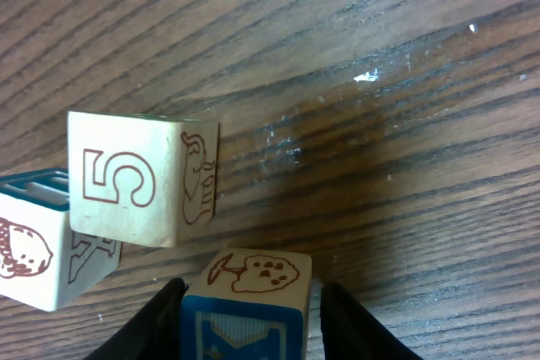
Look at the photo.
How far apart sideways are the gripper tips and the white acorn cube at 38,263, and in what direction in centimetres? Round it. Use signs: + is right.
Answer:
-6
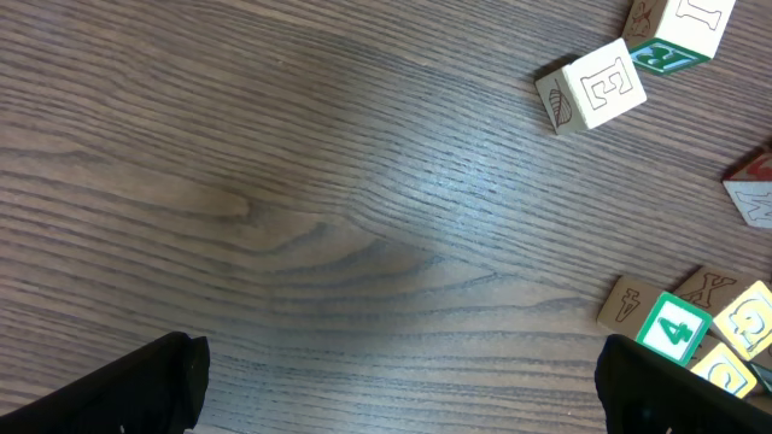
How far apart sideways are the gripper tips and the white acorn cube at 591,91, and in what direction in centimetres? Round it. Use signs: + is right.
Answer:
+9
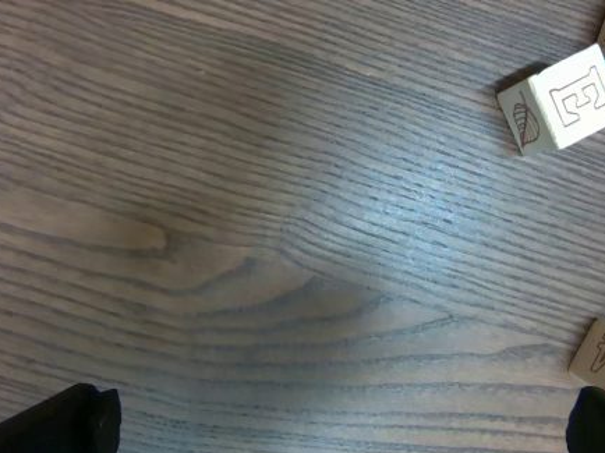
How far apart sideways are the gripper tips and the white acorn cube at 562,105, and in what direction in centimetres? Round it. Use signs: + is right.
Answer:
+9
